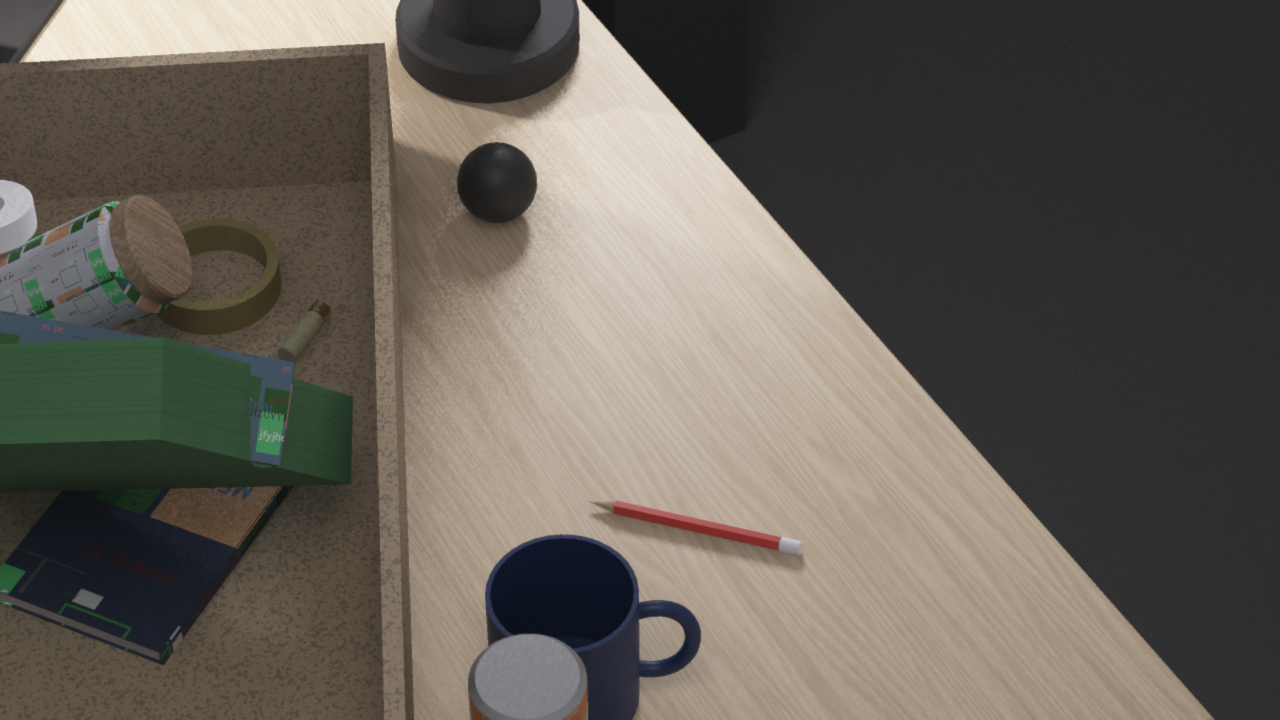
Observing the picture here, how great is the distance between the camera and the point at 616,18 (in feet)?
9.88

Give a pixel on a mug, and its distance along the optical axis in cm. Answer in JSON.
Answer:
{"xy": [584, 611], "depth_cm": 167.7}

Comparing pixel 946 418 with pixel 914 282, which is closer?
pixel 946 418

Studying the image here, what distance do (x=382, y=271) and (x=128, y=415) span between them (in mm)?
312

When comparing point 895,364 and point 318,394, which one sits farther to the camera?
point 895,364

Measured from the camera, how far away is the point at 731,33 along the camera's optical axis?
312.1cm

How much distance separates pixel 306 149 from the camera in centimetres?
196.2

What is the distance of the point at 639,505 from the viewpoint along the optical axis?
1.78m

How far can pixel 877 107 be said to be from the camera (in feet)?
10.72

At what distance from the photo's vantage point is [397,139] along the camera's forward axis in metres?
2.02

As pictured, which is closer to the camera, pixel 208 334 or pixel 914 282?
pixel 208 334

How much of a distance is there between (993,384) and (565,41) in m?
1.03

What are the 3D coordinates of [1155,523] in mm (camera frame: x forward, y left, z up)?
(2817, -525, -166)

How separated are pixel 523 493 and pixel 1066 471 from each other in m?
1.20

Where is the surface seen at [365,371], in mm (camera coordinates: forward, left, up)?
(1856, 184, -8)

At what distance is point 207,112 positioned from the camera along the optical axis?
6.332ft

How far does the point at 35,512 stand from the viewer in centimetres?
176.9

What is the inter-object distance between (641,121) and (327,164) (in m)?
0.24
